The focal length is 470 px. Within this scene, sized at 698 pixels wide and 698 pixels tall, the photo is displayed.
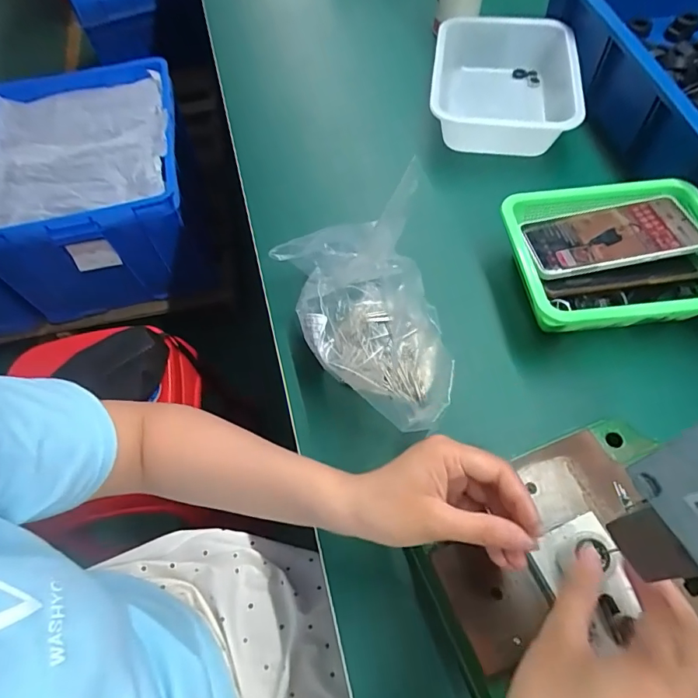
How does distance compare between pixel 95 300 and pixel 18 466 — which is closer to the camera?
pixel 18 466

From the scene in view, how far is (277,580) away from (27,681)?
303 millimetres

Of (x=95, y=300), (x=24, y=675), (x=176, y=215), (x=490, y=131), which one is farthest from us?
(x=95, y=300)

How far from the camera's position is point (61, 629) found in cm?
24.6

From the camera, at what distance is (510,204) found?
1.592 feet

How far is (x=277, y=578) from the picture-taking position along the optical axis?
0.502 m

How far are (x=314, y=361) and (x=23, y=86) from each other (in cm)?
144.8

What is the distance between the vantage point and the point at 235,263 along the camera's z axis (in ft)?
4.914

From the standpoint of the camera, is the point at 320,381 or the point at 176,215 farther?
the point at 176,215

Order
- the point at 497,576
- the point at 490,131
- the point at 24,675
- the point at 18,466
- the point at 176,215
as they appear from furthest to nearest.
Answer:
the point at 176,215 → the point at 490,131 → the point at 497,576 → the point at 18,466 → the point at 24,675

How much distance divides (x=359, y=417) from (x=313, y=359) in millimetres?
75

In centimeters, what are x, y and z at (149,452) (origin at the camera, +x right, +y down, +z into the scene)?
(-15.7, 8.2, 36.8)

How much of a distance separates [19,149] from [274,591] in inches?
48.61

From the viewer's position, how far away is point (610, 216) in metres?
0.486

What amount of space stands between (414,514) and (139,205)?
98.0cm

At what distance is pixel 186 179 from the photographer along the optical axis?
132.9 centimetres

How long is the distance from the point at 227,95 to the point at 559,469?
47.70 inches

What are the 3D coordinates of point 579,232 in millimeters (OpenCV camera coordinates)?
(238, -121, 481)

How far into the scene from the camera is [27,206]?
3.409 ft

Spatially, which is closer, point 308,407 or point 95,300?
point 308,407

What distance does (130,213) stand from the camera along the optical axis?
3.361ft

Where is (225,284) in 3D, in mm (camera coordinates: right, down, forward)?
(-407, -215, 1530)

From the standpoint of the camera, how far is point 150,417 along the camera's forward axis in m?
0.386
